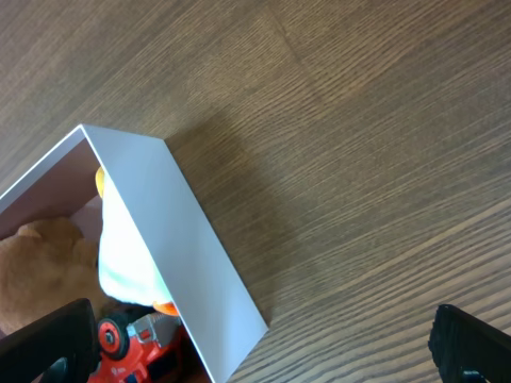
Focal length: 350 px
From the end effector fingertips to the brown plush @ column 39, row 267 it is 268 mm.
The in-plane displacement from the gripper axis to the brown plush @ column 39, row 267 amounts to 190 mm left and 104 mm down.
